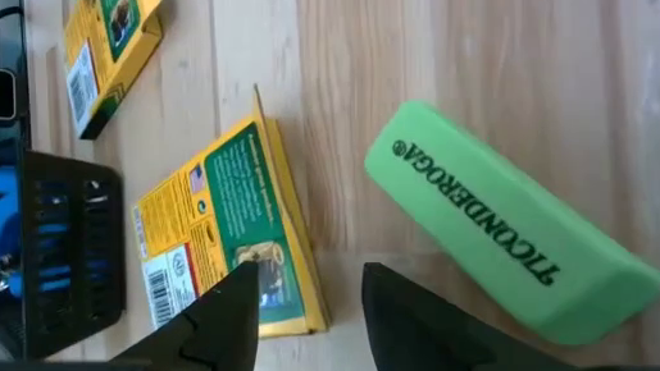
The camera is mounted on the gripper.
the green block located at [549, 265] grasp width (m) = 0.021
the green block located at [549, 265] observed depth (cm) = 7.4
